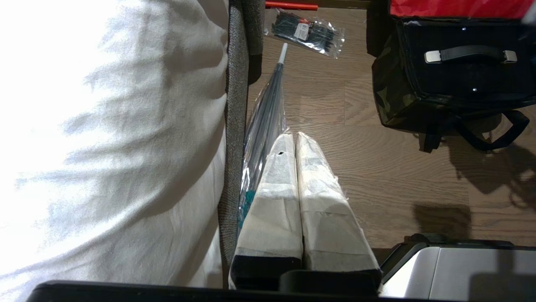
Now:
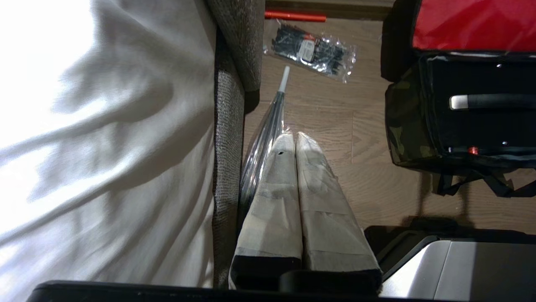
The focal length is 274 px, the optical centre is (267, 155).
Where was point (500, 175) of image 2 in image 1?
[478, 134]
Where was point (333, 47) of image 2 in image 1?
[325, 29]
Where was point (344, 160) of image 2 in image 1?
[337, 123]
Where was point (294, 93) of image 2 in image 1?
[292, 67]
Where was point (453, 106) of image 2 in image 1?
[428, 60]
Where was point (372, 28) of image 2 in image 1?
[357, 14]
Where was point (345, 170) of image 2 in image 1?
[339, 131]
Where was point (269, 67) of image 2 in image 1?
[269, 46]
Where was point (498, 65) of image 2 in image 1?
[463, 29]
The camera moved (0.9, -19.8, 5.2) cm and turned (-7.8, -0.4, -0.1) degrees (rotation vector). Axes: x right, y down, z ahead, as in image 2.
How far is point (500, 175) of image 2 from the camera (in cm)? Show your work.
Same point in image 1: (478, 134)
Lens distortion: small
Without the rotation = (478, 134) rotated by (7.8, 0.4, 0.1) degrees = (485, 96)
Parallax in y = 96 − 175 = -79 px
Pixels from centre = 96 − 155 = -59 px
Depth = (focal length × move down − pixels from centre × move ahead) / parallax = (274 × (-19.8) − (-59) × 5.2) / (-79) = (-5425.2 − (-306.8)) / (-79) = -5118.4 / (-79) = 64.8 cm
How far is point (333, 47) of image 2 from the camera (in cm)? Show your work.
Same point in image 1: (325, 29)
Lens distortion: small
Without the rotation = (325, 29) rotated by (7.8, 0.4, 0.1) degrees = (332, -20)
Parallax in y = -20 − 47 = -67 px
Pixels from centre = -20 − 155 = -175 px
Depth = (focal length × move down − pixels from centre × move ahead) / parallax = (274 × (-19.8) − (-175) × 5.2) / (-67) = (-5425.2 − (-910)) / (-67) = -4515.2 / (-67) = 67.4 cm
